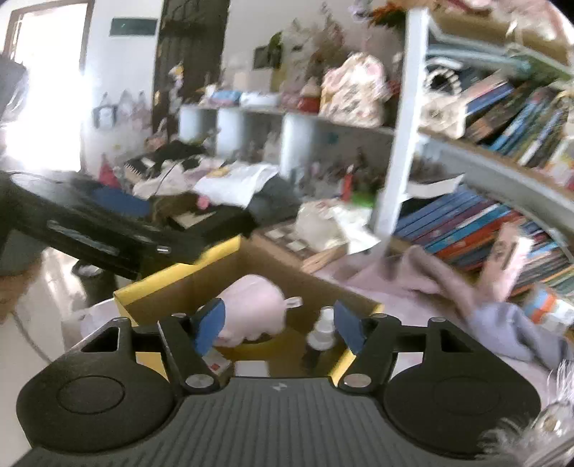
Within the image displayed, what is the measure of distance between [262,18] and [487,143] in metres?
1.16

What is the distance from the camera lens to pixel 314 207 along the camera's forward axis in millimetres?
530

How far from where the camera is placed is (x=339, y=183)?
2.712 feet

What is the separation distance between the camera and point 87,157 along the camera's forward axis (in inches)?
73.91

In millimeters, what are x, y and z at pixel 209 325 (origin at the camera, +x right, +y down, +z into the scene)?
(-29, 36, 107)

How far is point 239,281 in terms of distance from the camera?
1.070 ft

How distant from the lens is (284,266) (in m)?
0.37

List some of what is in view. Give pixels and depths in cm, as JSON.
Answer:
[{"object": "small spray bottle", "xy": [322, 328], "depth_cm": 28.3}, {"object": "pink plush toy", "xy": [251, 308], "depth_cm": 29.7}]

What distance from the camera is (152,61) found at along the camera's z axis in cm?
185.7

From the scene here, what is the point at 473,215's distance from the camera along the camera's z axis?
49.4 centimetres

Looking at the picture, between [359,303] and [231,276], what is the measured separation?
21.0 centimetres

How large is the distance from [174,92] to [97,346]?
2.19 m

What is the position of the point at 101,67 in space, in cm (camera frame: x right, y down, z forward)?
(-154.2, -149.5, 157.3)

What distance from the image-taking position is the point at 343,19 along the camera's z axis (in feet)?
2.13

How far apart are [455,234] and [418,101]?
0.32 meters

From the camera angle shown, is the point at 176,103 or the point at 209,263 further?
the point at 176,103

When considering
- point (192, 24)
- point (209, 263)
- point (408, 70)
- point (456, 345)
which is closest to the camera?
point (456, 345)

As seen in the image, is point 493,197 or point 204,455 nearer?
point 204,455
